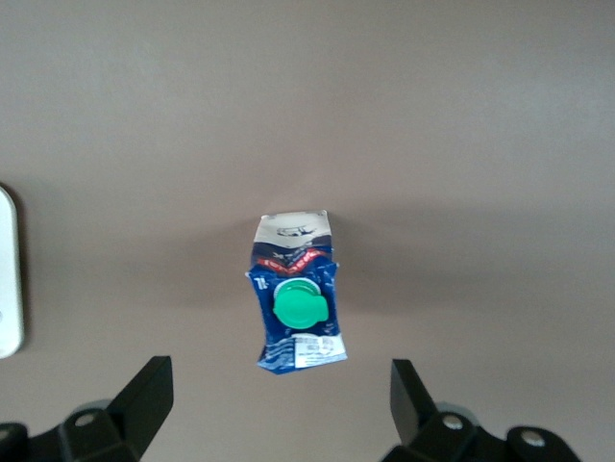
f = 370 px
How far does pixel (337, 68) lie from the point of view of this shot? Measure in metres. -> 0.390
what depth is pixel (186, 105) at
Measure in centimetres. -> 39.6
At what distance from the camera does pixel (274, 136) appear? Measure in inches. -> 16.0
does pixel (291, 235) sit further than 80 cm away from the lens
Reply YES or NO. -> NO
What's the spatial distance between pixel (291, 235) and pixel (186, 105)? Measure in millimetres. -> 190
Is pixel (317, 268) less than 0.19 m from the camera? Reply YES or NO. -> NO
